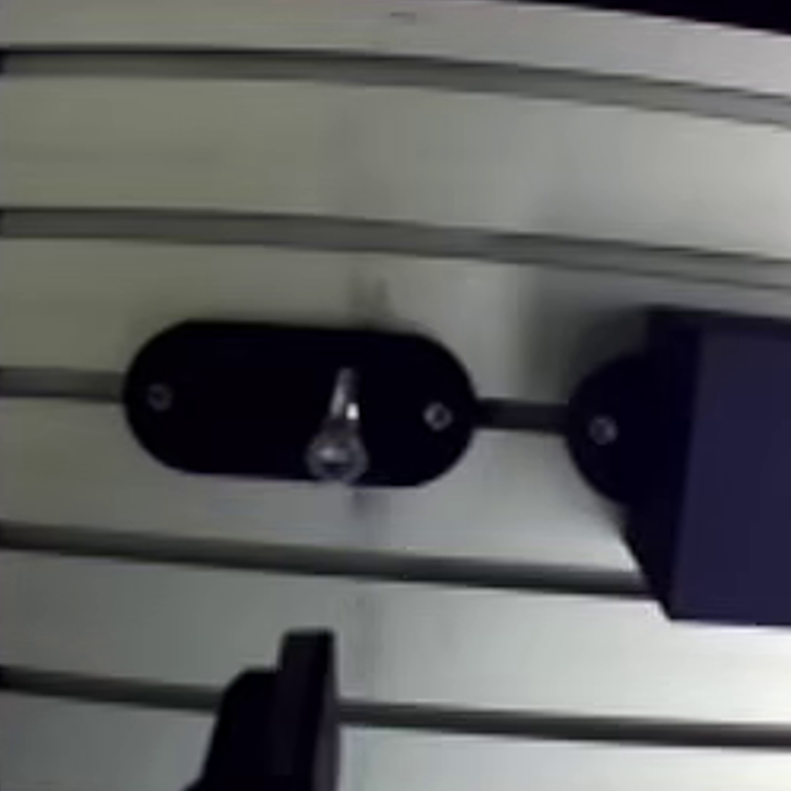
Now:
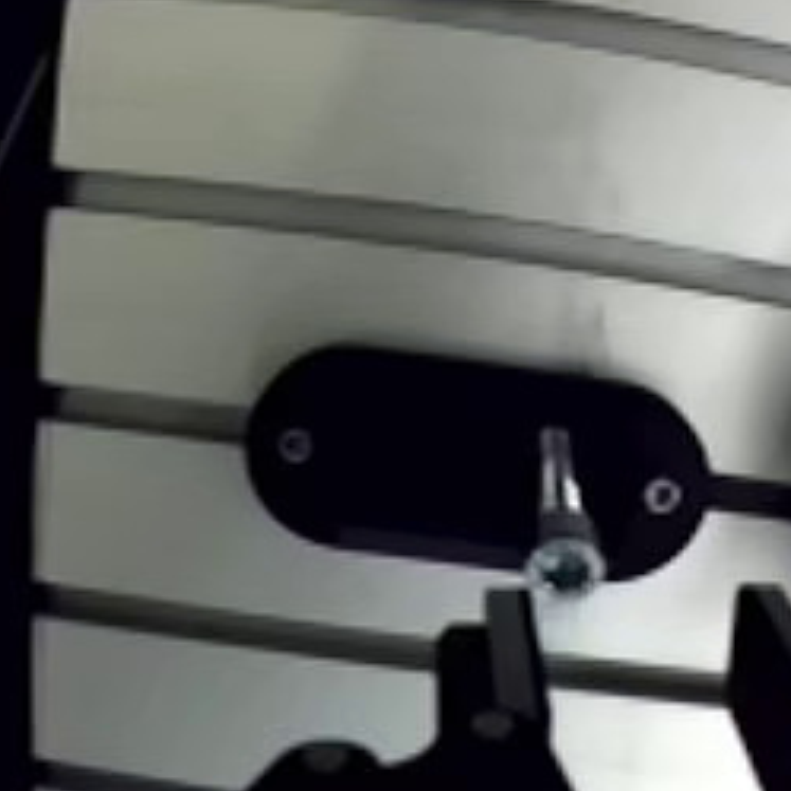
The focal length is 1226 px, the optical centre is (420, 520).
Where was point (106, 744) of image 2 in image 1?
[45, 649]
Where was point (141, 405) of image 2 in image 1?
[52, 380]
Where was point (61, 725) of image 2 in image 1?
[7, 637]
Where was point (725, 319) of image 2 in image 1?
[483, 278]
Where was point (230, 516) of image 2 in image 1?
[121, 457]
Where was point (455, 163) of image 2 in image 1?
[265, 180]
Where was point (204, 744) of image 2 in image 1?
[124, 644]
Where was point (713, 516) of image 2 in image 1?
[482, 431]
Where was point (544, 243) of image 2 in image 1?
[340, 234]
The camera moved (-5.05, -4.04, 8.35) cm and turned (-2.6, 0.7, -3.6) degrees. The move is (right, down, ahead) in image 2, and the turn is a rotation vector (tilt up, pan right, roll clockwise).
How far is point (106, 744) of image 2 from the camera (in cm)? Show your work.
Same point in image 1: (45, 649)
Lens distortion: too large to triangulate
Depth by eye ≈ 30.2 cm
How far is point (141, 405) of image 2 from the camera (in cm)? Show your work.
Same point in image 1: (52, 380)
Lens distortion: too large to triangulate
Depth by eye ≈ 28.2 cm
